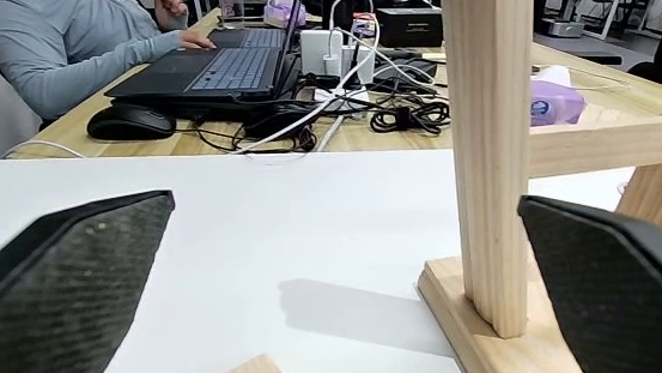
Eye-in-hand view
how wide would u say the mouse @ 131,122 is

Approximately 49 millimetres

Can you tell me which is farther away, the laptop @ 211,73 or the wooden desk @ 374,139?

The laptop

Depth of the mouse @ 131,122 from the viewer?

Approximately 496 millimetres

